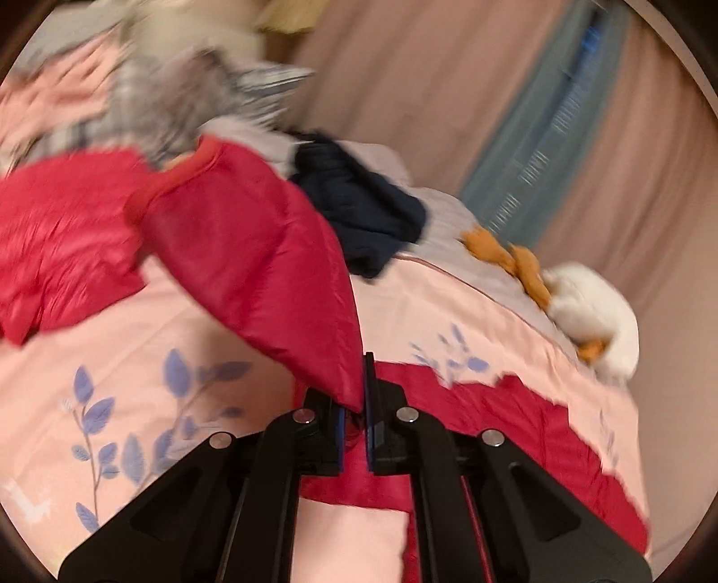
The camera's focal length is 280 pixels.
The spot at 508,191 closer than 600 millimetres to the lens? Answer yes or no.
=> no
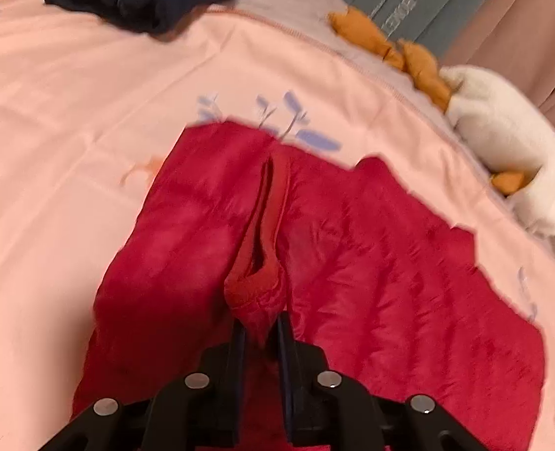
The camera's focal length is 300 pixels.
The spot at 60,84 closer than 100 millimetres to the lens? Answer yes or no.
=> no
